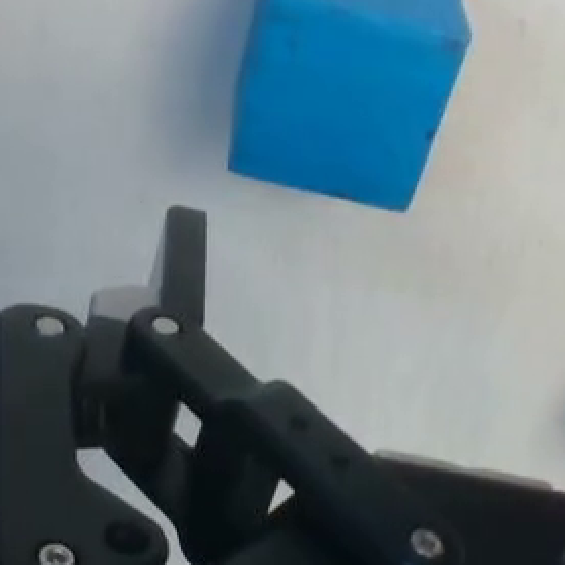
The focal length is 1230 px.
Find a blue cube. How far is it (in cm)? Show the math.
Pixel: (360, 35)
Edge pixels: (246, 45), (447, 94)
Size in pixels = sqrt((447 - 246)^2 + (94 - 45)^2) = 207 px
Actual size: about 5.1 cm
Depth = focal length * actual size / size in pixels = 1230 * 5.1 / 207 = 30.3 cm
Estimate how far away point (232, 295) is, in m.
0.41
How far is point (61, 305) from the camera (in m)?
0.41
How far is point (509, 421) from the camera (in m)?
0.44
